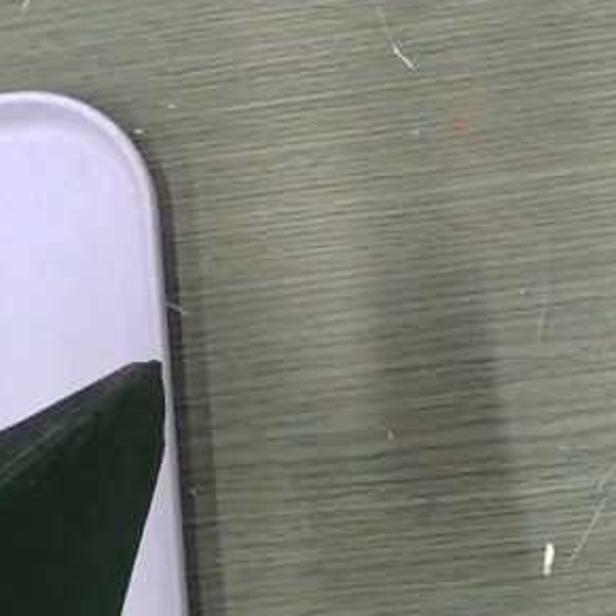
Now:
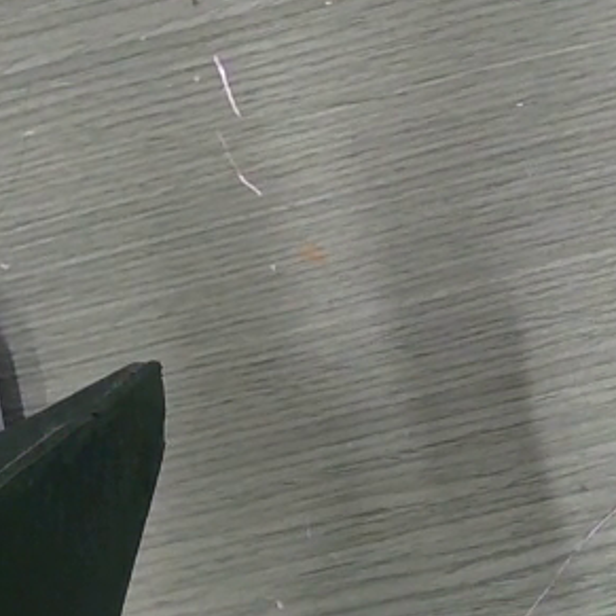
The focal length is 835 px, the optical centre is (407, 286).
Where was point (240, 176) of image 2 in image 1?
[394, 49]
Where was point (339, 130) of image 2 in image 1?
[488, 17]
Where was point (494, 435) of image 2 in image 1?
[600, 302]
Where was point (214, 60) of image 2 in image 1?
out of view
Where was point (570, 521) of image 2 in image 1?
out of view
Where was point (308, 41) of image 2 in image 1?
out of view
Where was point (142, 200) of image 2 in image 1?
[304, 60]
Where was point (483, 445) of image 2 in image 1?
[590, 310]
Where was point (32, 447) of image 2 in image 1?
on the gripper
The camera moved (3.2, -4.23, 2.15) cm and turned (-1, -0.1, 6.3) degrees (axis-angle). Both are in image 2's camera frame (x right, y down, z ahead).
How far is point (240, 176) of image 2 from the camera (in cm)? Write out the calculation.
Match in image 1: (394, 49)
Lens distortion: small
With the camera's turn undone = (394, 49) rotated by (1, 0.1, -6.3) degrees = (369, 36)
Parallax in y = 36 − 176 = -140 px
Pixels from centre = 36 − 286 = -250 px
Depth = (focal length × move down − pixels from centre × move ahead) / parallax = (835 × (-4.23) − (-250) × 2.15) / (-140) = (-3532.05 − (-537.5)) / (-140) = -2994.55 / (-140) = 21.4 cm
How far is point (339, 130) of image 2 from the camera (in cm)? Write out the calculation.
Match in image 1: (488, 17)
Lens distortion: small
With the camera's turn undone = (488, 17) rotated by (1, 0.1, -6.3) degrees = (459, -7)
Parallax in y = -7 − 130 = -137 px
Pixels from centre = -7 − 286 = -293 px
Depth = (focal length × move down − pixels from centre × move ahead) / parallax = (835 × (-4.23) − (-293) × 2.15) / (-137) = (-3532.05 − (-629.95)) / (-137) = -2902.1 / (-137) = 21.2 cm
